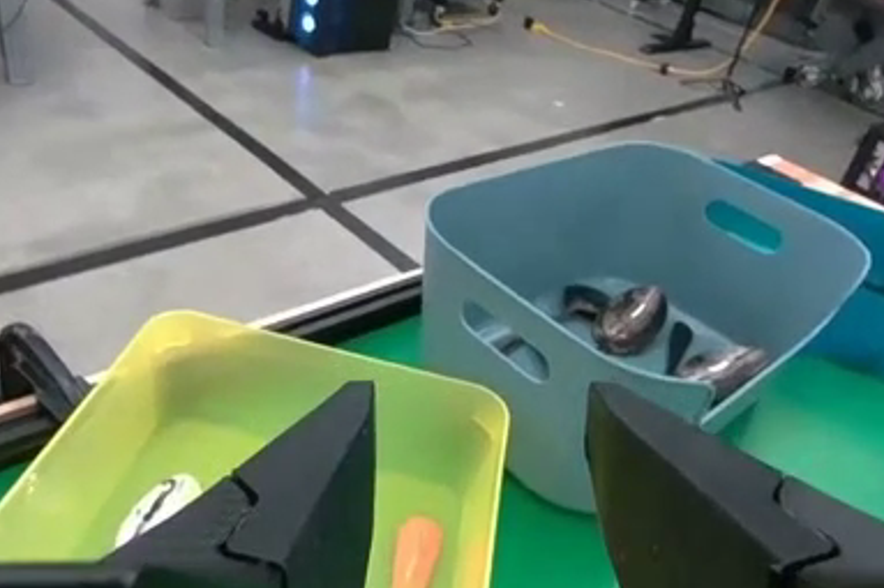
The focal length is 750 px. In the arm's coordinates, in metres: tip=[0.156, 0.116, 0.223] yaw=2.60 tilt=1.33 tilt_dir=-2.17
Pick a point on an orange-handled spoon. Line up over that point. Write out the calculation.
Orange-handled spoon: at (418, 536)
Spot straight below the gripper: below the picture
Gap right in the picture ≈ 0.036 m
Gap up in the picture ≈ 0.152 m
Picture right, in the arm's axes = (cos(yaw), sin(yaw)) = (cos(2.60), sin(2.60)) = (-0.857, 0.516)
Picture up, in the arm's axes = (-sin(yaw), cos(yaw)) = (-0.516, -0.857)
Move = gap right * picture right + gap up * picture up = 0.036 * (-0.857, 0.516) + 0.152 * (-0.516, -0.857) = (-0.109, -0.112) m
Target = tip + move = (0.156, 0.116) + (-0.109, -0.112) = (0.047, 0.004) m
Length of the move = sqrt((-0.109)^2 + (-0.112)^2) = 0.156 m
Lined up to begin with (within 0.02 m)? 0.156 >= 0.02, so no
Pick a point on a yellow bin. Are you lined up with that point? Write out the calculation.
Yellow bin: at (213, 381)
Spot straight below the gripper: below the picture
Gap right in the picture ≈ -0.079 m
Gap up in the picture ≈ 0.219 m
Picture right, in the arm's axes = (cos(yaw), sin(yaw)) = (cos(2.60), sin(2.60)) = (-0.857, 0.516)
Picture up, in the arm's axes = (-sin(yaw), cos(yaw)) = (-0.516, -0.857)
Move = gap right * picture right + gap up * picture up = -0.079 * (-0.857, 0.516) + 0.219 * (-0.516, -0.857) = (-0.045, -0.228) m
Target = tip + move = (0.156, 0.116) + (-0.045, -0.228) = (0.111, -0.112) m
Length of the move = sqrt((-0.045)^2 + (-0.228)^2) = 0.232 m
Lined up (within 0.02 m)? 0.232 >= 0.02, so no
